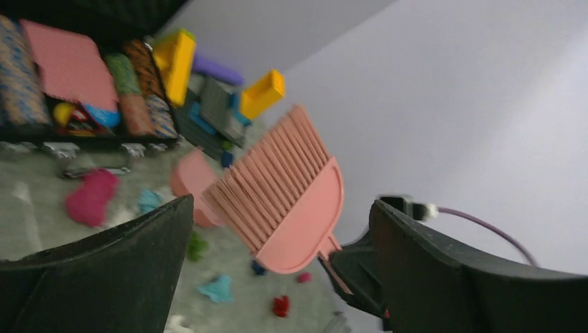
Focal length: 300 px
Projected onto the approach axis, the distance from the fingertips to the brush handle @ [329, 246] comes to 0.04 m.
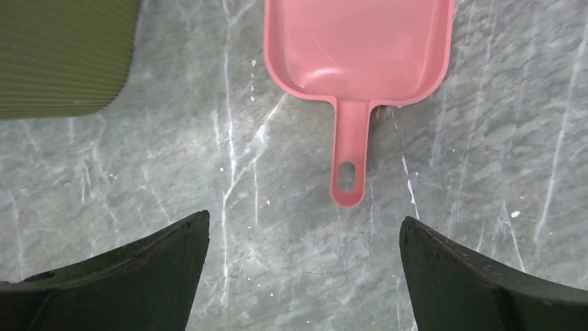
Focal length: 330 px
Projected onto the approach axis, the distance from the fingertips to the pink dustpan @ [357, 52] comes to 0.17 m.
